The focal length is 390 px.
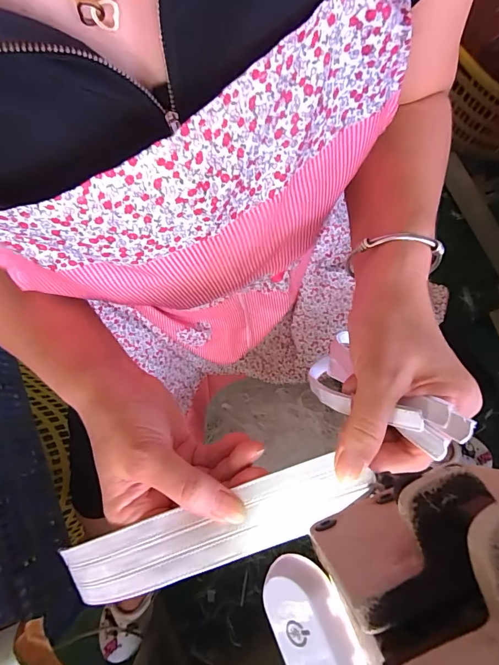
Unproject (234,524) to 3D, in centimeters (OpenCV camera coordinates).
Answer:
(-0.9, 11.3, 23.1)

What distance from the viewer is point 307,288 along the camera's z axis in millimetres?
553

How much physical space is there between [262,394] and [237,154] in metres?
0.660

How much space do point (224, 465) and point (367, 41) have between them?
0.257 metres

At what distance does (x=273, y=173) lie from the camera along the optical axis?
22.6 centimetres

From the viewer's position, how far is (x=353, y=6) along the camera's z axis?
0.594 ft

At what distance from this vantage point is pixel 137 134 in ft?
0.678

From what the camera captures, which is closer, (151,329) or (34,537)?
(151,329)

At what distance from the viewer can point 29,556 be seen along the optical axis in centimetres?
63.3

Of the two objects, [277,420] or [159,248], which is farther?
[277,420]

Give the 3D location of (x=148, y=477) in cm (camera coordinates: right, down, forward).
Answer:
(-5.9, 8.5, 23.0)

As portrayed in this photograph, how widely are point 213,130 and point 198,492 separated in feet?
0.633

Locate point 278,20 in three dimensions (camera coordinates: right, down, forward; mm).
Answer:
(13, -142, 178)

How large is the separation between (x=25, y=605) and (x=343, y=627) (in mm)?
637

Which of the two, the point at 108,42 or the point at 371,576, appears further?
the point at 108,42

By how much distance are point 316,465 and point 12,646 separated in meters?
0.327

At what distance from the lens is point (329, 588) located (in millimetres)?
159

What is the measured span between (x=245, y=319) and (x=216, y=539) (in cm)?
30.9

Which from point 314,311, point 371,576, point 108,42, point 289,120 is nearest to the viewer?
point 371,576

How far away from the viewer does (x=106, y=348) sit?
30.6cm

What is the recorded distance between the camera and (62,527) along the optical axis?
0.755 m

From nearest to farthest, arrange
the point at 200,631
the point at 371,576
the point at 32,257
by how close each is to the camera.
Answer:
the point at 371,576 → the point at 32,257 → the point at 200,631

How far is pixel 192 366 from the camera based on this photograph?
1.948ft
